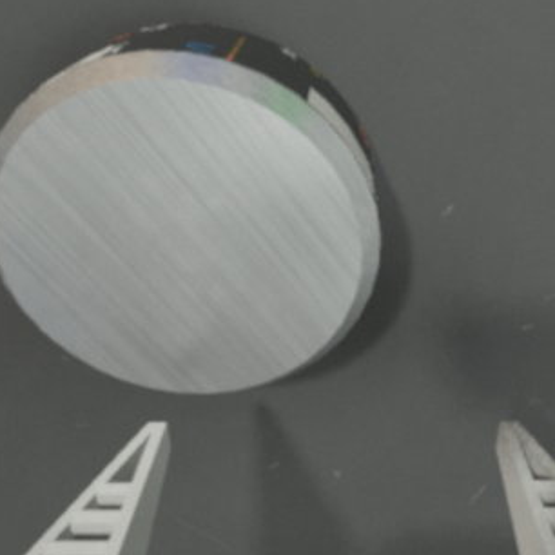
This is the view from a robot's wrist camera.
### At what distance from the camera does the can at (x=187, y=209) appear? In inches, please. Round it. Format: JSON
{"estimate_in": 5}

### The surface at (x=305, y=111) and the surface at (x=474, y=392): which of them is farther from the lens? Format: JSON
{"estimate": "surface at (x=474, y=392)"}

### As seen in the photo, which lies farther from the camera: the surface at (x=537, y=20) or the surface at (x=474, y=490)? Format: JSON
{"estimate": "surface at (x=474, y=490)"}

